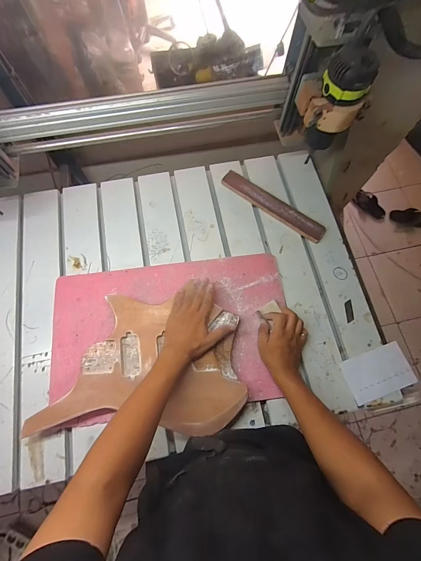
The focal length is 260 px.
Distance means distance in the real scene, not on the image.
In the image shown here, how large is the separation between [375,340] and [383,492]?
1.152ft

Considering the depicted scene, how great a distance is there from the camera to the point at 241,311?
619 mm

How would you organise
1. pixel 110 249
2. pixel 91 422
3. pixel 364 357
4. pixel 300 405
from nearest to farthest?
pixel 300 405 < pixel 91 422 < pixel 364 357 < pixel 110 249

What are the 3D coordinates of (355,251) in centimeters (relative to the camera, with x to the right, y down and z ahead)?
(85.1, -16.8, 154.4)

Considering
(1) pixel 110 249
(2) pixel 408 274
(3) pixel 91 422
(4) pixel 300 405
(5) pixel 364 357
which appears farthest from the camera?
(2) pixel 408 274

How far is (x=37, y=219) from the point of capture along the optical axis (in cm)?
69.4

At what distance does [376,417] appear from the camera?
4.139 ft

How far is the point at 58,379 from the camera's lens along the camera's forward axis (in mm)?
569

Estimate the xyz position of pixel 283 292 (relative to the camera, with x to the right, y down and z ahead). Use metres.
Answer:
(0.180, 0.030, 0.645)

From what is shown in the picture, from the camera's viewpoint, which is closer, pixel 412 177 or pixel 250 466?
pixel 250 466

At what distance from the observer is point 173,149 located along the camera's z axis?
0.901 meters

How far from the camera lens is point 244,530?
25.8 cm

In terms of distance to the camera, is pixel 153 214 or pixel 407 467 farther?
pixel 407 467

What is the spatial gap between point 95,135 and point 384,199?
1.627 metres

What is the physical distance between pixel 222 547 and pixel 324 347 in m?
0.451

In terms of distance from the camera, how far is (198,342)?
0.515 meters

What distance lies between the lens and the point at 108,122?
567 millimetres

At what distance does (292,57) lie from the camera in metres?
0.529

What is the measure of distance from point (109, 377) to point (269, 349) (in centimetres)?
33.5

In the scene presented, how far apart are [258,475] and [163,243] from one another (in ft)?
1.712

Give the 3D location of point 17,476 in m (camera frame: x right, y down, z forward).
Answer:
(-0.386, 0.392, 0.524)

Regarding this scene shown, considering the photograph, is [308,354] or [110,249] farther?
[110,249]

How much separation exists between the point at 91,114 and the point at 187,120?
0.694ft
